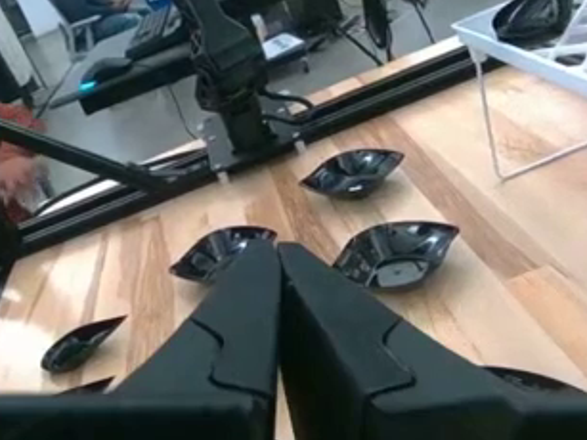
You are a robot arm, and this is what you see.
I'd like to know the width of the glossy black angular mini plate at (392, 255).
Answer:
About 8.8 cm, judging by the image.
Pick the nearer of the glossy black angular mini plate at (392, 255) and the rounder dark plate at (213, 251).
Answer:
The glossy black angular mini plate, by the look of it.
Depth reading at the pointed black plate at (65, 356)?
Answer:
The camera is 59.9 cm from the pointed black plate at (65, 356).
